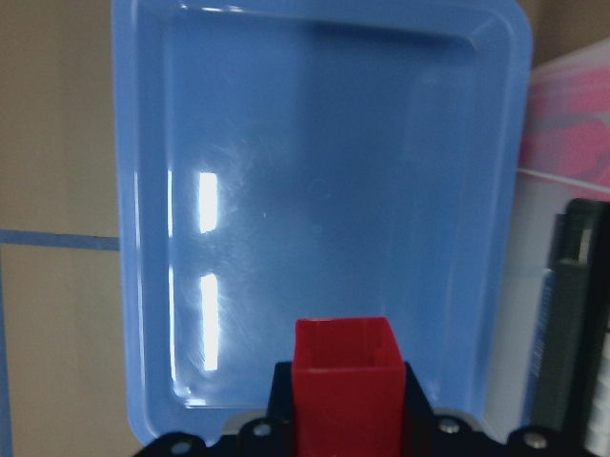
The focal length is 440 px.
How far does the camera sit from the point at [63, 244]?
30.5 cm
How far does the camera sit from the point at [398, 118]?
30.9 cm
How far does the camera sit from the point at [176, 38]?
28.2 cm
How far does the camera sit from the point at [308, 68]?
29.5 cm
How far does the camera sit from the point at [98, 341]?
31.9 cm
How far does the camera sit from the point at [376, 170]?
31.4 cm
Find the distance between the point at [460, 208] and the camera.
31.7 cm
